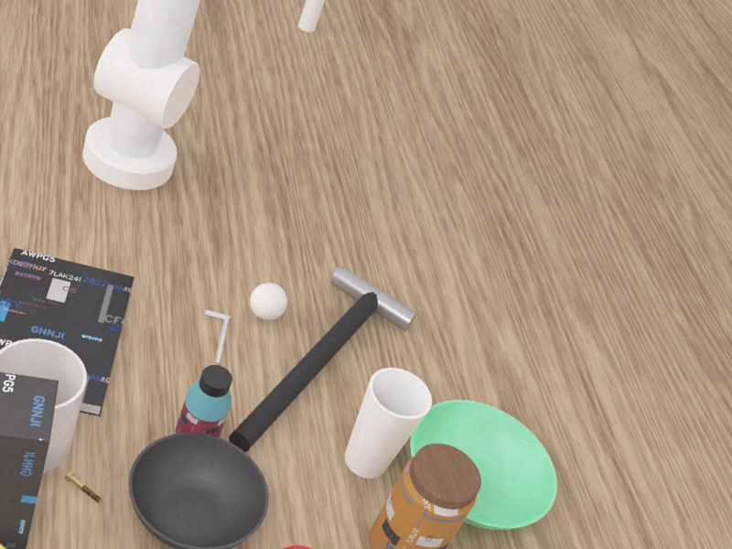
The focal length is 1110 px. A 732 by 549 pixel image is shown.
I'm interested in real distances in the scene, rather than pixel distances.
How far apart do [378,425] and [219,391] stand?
16.4 cm

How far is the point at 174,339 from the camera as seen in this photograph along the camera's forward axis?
1.225 m

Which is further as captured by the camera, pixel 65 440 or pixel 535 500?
pixel 535 500

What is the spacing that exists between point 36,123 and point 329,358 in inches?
19.77

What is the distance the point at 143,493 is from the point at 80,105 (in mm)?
630

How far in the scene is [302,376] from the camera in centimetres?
121.1

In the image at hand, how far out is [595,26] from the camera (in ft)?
7.211

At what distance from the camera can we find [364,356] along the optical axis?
1.302 metres

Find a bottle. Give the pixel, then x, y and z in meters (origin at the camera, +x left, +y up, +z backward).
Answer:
(207, 403), at (0.152, -0.123, -1.068)

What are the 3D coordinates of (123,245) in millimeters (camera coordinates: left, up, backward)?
(284, 34, -1307)

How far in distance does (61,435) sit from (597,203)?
3.207 feet

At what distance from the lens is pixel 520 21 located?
210.5cm

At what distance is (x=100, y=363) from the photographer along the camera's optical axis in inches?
45.06

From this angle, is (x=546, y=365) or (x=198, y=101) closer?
(x=546, y=365)

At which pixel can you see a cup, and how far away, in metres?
[383, 425], 1.105 metres

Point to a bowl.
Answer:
(498, 460)

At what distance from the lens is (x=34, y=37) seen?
155.4cm

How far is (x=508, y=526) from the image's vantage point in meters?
1.125

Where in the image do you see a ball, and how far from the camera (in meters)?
(268, 301), 1.264 meters

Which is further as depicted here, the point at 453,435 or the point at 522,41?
the point at 522,41

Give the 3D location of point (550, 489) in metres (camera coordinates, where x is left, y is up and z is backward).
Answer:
(-0.197, -0.229, -1.188)
